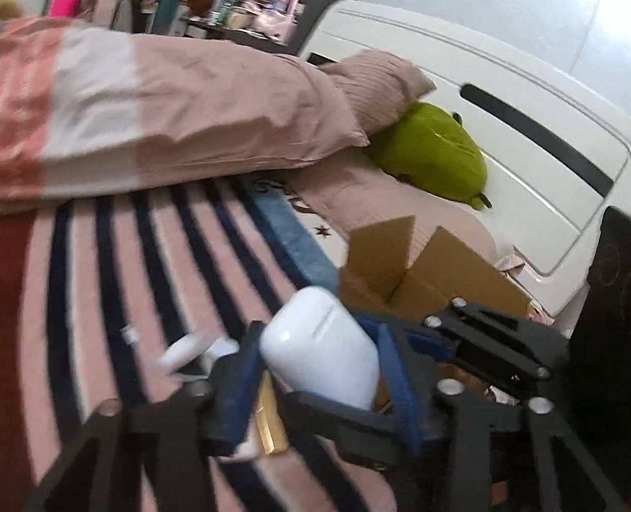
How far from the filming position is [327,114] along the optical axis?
0.566 m

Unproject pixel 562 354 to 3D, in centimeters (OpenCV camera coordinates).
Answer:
(11.8, 4.9, 11.1)

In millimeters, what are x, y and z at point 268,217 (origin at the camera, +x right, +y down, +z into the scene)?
(-87, -70, 571)

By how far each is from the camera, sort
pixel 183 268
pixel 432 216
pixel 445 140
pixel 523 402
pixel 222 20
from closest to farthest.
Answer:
1. pixel 523 402
2. pixel 183 268
3. pixel 432 216
4. pixel 445 140
5. pixel 222 20

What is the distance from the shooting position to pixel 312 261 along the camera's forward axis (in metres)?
0.521

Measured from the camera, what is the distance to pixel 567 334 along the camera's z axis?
60.5 cm

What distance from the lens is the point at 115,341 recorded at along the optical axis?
27.2cm

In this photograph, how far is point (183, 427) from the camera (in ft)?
0.216

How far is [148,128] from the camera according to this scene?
1.330 ft

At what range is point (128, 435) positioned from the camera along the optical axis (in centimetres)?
6.3

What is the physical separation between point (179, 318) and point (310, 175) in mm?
440

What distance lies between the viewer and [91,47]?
35.9cm

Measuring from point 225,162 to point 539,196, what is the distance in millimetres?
750

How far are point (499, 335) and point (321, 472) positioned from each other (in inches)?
8.75

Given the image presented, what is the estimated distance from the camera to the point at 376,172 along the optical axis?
74.5 centimetres

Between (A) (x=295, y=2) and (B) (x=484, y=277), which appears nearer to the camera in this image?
(B) (x=484, y=277)

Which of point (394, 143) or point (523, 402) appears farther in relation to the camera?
point (394, 143)

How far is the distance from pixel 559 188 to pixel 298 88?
0.679 metres

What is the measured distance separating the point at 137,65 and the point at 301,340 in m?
0.562

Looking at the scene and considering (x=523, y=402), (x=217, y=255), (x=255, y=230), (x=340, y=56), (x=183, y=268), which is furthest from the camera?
(x=340, y=56)

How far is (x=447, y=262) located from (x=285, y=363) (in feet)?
1.017

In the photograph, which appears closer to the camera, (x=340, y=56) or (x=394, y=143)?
(x=394, y=143)

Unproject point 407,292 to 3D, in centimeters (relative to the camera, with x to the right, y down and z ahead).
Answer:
(11.9, 4.8, 39.7)
